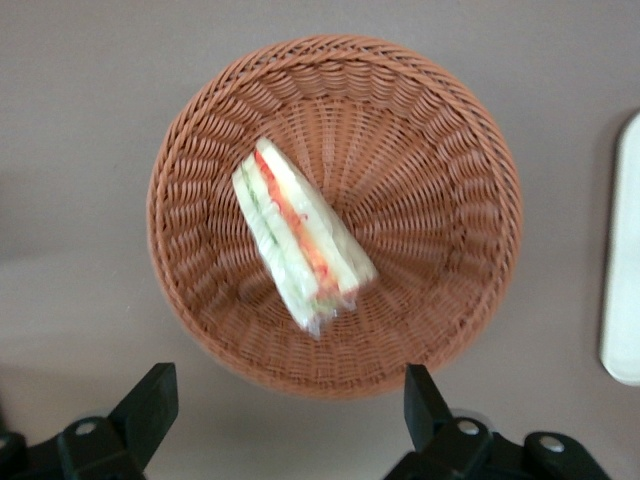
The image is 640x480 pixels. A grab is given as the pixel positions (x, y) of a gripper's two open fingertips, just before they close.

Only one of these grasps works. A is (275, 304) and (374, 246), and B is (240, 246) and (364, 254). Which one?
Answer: A

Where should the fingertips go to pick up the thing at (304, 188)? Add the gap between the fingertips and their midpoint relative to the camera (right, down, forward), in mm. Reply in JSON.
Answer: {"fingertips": [[257, 287], [349, 210]], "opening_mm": 84, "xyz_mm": [-14, 4, 262]}

